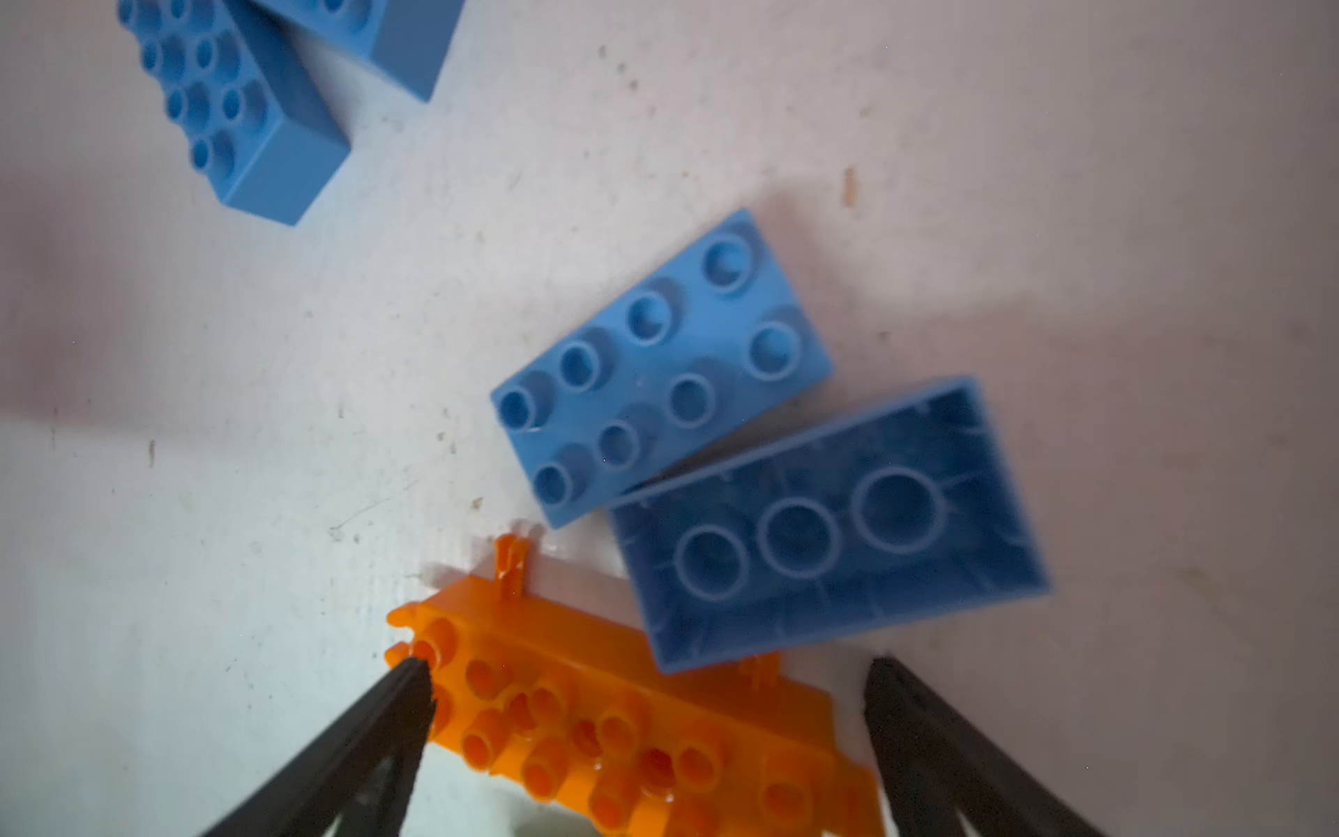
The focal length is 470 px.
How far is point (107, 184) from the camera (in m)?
0.175
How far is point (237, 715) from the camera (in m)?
0.167
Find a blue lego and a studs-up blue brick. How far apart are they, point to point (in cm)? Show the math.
Blue lego: at (267, 144), depth ≈ 12.1 cm
Studs-up blue brick: at (704, 347), depth ≈ 8.8 cm
Gap across the image ≈ 12.2 cm
Depth gap = 12.1 − 8.8 = 3.3 cm
Total distance = √(gap across the image² + depth gap²) = √(12.2² + 3.3²) = 12.6 cm
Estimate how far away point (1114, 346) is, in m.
0.084
